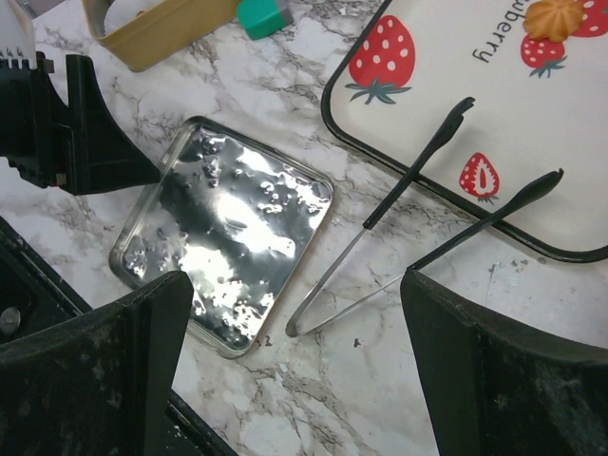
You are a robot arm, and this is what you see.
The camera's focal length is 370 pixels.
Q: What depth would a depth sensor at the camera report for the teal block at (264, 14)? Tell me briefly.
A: Estimated at 371 mm.
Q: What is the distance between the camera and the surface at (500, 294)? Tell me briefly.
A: Depth: 284 mm.
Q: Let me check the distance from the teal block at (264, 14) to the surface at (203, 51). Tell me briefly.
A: Straight line: 85 mm.
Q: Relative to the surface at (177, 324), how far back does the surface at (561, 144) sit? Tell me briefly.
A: 155 mm.
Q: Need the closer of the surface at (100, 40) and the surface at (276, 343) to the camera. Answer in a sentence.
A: The nearer one is the surface at (276, 343).
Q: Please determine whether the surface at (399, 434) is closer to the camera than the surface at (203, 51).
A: Yes.
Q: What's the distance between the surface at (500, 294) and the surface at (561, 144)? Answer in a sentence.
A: They're about 128 mm apart.
